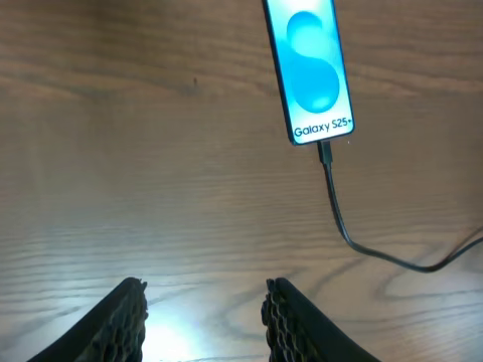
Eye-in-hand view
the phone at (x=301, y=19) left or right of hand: right
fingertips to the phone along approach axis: 11.4 inches
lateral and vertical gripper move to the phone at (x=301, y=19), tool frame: right: 3.9 inches / up: 2.9 inches
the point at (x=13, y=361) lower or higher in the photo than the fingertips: lower
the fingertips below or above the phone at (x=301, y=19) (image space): below
